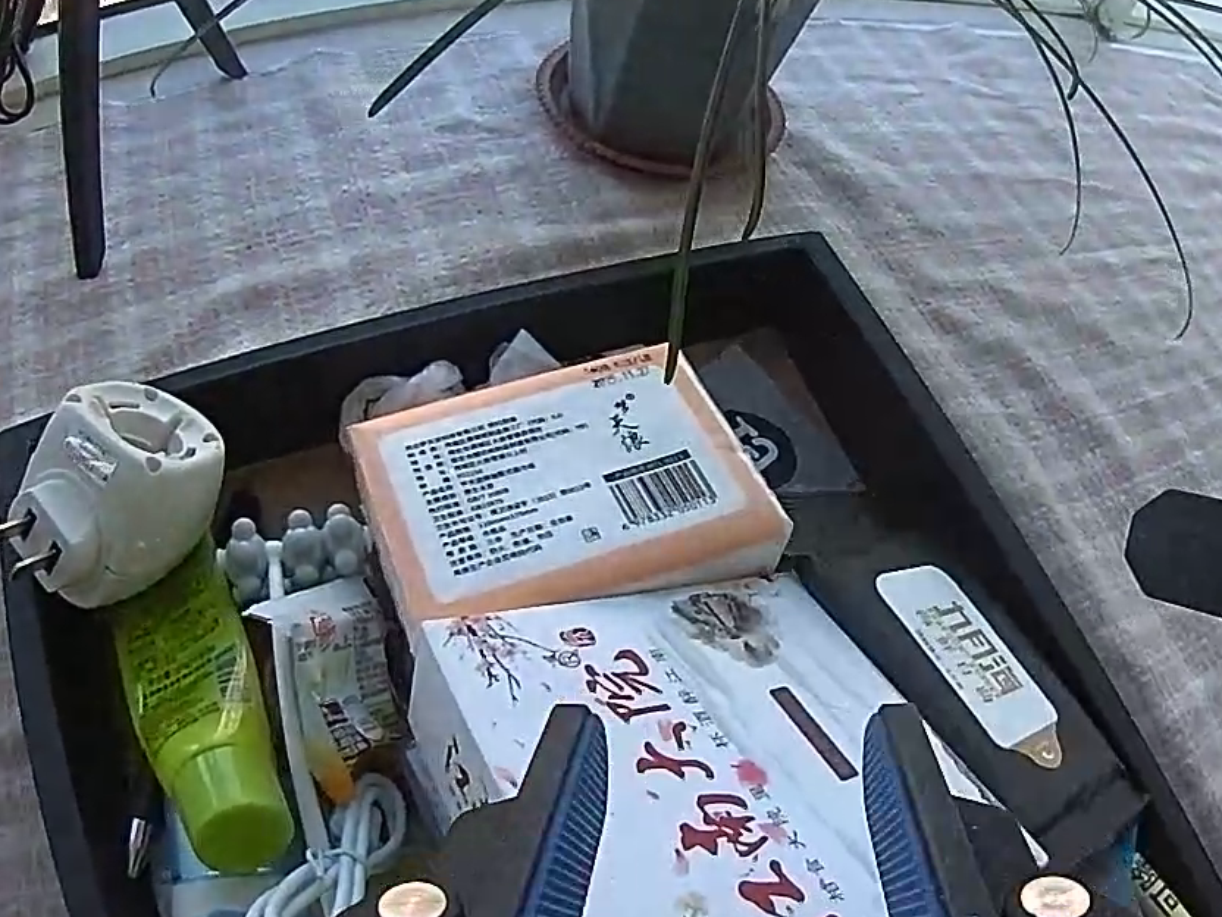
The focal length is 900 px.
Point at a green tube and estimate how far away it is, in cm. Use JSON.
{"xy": [199, 700], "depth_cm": 19.4}
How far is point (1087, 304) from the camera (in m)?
0.467
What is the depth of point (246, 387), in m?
0.259
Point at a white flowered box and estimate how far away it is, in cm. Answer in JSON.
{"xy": [724, 817], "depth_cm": 18.4}
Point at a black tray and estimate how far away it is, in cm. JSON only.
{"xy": [948, 435], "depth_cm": 31.9}
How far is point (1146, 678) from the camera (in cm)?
33.9
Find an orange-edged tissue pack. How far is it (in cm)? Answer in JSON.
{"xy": [566, 495], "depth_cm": 24.5}
